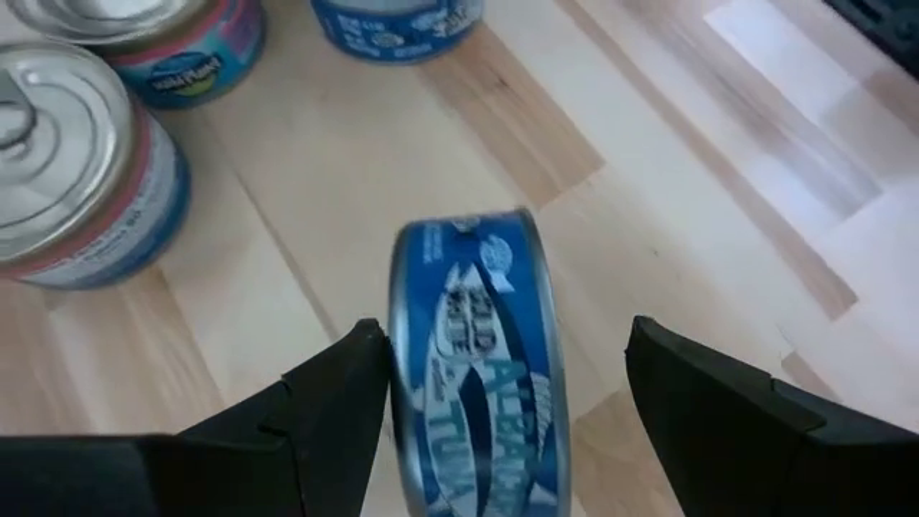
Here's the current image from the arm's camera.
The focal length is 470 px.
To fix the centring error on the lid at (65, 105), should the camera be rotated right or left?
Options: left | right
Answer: left
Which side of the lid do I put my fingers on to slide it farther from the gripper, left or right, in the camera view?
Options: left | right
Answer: right
